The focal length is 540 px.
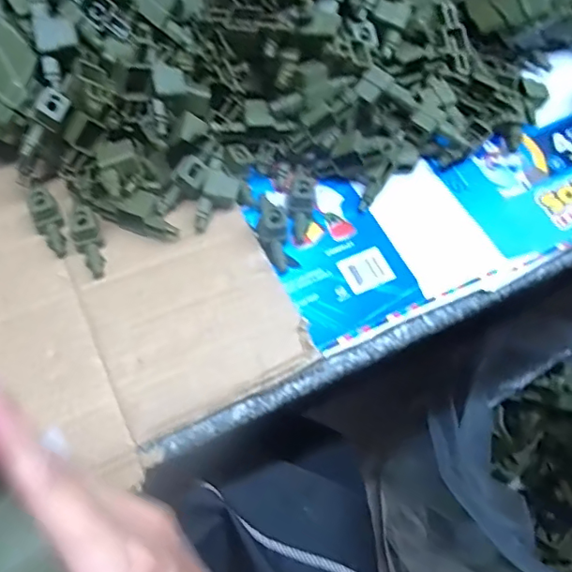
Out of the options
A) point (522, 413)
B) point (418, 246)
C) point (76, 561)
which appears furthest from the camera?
point (522, 413)

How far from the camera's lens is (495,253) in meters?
0.422

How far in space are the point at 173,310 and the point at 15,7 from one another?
22.8 cm

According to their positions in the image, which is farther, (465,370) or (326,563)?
(465,370)

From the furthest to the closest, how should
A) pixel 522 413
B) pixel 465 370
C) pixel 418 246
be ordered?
pixel 522 413 → pixel 465 370 → pixel 418 246

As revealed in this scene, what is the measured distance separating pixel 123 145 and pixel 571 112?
38.9 cm

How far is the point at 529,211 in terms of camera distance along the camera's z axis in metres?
0.447

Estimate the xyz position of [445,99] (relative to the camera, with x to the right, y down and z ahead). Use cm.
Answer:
(12.3, -14.4, 44.5)

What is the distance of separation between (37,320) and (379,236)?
254mm

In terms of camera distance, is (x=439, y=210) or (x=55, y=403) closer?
(x=55, y=403)

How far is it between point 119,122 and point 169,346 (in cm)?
16.0

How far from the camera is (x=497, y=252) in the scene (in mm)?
423

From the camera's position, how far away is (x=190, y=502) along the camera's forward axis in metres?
0.413

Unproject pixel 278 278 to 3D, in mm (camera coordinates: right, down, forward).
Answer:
(-6, -5, 384)

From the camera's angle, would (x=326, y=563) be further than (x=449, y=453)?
No

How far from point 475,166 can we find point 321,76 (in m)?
0.154

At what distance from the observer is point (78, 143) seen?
0.361 meters

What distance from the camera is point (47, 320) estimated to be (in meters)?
0.346

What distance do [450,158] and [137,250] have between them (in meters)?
0.252

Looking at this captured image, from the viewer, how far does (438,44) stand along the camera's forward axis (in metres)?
0.451

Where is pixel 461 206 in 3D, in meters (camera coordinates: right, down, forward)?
(0.137, -0.061, 0.444)

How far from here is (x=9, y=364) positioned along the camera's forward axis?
32.5 centimetres

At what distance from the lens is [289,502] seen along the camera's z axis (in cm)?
47.0
